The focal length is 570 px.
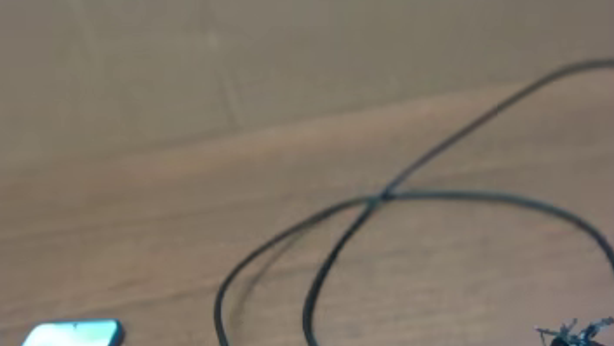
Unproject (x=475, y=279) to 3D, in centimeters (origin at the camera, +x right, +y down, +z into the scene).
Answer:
(10.5, 6.6, 36.3)

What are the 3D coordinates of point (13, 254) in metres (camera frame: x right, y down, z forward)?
(-0.283, 0.079, 0.525)

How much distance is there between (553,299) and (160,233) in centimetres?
31.7

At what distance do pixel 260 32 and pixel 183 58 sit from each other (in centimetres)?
9.3

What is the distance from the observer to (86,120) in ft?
2.20

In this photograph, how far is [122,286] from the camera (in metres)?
0.44

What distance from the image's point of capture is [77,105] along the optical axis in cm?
66.1

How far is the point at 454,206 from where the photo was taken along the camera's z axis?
0.44 meters

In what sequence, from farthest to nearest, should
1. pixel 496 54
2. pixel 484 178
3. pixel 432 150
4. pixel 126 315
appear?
pixel 496 54 → pixel 432 150 → pixel 484 178 → pixel 126 315

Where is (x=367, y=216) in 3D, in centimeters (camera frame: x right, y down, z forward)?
(4.7, 3.4, 44.7)

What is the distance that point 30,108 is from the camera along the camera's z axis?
2.195ft

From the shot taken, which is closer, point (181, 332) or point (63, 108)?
point (181, 332)

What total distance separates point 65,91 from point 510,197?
50.8cm

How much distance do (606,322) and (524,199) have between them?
122 mm

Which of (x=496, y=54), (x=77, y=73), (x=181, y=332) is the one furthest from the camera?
(x=77, y=73)

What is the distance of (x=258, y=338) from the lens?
0.36m

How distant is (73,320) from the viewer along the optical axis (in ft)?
1.36

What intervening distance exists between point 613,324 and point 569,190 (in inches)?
5.12

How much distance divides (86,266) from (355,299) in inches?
9.69

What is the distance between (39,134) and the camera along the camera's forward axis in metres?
0.69

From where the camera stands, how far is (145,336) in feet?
1.26

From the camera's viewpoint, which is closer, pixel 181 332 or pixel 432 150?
pixel 181 332

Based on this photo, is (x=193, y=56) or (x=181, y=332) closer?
(x=181, y=332)
